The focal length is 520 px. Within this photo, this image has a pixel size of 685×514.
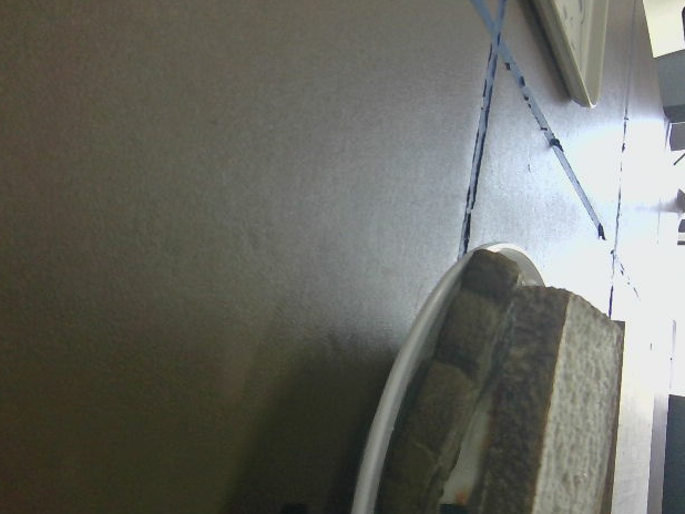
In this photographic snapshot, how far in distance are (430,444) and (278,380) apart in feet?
0.176

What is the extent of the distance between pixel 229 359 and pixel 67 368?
1.66 inches

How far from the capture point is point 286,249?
0.500ft

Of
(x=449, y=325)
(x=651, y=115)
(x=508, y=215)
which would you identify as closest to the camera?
(x=449, y=325)

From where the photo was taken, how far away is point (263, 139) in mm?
144

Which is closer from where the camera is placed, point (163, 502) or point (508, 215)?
point (163, 502)

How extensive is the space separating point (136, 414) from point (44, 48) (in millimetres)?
78

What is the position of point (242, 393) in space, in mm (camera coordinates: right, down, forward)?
(-27, 37, 139)

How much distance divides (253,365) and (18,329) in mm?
62

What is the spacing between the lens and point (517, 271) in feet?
0.537

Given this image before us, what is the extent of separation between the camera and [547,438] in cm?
15.3

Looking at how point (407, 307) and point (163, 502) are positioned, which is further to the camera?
point (407, 307)

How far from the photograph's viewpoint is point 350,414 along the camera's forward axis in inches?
7.07

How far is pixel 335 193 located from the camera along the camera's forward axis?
17.0 cm

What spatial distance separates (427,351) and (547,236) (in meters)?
0.233

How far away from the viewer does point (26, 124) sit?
0.095 m

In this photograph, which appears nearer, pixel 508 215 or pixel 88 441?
pixel 88 441

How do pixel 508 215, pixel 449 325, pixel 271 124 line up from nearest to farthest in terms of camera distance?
pixel 271 124 < pixel 449 325 < pixel 508 215

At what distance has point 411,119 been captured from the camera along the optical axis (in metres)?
0.210

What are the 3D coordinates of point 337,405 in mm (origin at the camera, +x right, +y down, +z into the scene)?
(-2, 50, 174)

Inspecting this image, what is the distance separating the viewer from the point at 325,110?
165 mm

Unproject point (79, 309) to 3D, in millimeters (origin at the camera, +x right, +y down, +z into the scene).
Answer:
(-53, 11, 104)

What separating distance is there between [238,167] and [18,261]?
2.30 inches
